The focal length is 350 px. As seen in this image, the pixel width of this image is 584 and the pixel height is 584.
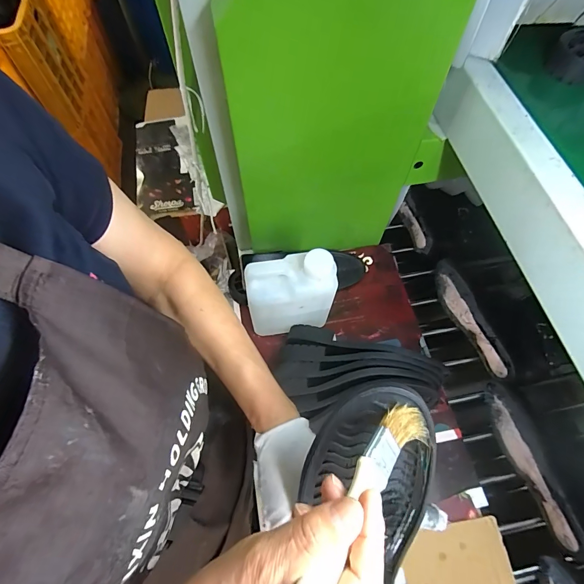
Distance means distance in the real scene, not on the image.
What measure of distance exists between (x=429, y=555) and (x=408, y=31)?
2.041 ft

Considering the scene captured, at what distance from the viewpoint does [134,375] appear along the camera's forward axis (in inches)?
8.12

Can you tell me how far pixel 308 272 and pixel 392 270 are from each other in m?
0.273

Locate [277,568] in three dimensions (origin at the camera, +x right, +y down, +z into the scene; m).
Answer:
(-0.007, 0.135, 0.171)

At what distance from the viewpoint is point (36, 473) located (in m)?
0.145

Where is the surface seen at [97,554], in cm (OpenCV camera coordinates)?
(-9.3, 12.6, 16.8)

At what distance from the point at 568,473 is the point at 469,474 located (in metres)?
0.174

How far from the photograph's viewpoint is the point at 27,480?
143 millimetres

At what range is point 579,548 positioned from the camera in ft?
1.606

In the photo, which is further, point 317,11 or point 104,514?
point 317,11

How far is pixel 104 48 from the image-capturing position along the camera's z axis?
190.8cm

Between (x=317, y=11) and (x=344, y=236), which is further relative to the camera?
(x=344, y=236)

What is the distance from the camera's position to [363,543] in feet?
0.586

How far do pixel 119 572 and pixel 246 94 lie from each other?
0.545 meters

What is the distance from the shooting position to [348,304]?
65.8 cm

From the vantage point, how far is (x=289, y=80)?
456mm

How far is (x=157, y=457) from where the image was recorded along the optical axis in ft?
0.672

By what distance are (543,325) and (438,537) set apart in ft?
1.336

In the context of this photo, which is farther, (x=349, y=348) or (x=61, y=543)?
(x=349, y=348)

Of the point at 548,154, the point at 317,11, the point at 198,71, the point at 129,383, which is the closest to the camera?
the point at 129,383

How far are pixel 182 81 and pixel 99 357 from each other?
427 mm

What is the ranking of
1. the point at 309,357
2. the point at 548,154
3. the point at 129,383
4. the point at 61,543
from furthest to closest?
the point at 309,357 → the point at 548,154 → the point at 129,383 → the point at 61,543

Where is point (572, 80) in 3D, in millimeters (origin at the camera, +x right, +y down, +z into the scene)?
(356, -269, 444)
